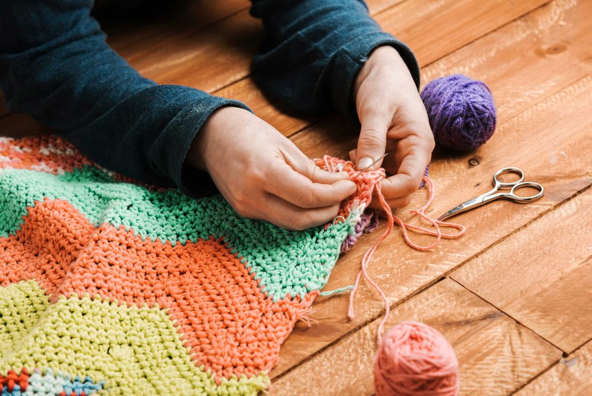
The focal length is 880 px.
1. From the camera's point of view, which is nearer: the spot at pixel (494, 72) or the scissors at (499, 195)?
The scissors at (499, 195).
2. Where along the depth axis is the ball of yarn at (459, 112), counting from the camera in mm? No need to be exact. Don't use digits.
Seven hundred fifty-seven millimetres.
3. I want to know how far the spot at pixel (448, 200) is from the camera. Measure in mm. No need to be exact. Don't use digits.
Seven hundred forty-seven millimetres.
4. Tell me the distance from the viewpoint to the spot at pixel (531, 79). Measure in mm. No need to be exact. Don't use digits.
Eight hundred fifty-four millimetres.
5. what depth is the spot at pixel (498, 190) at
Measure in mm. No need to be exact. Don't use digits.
Seven hundred forty-five millimetres.
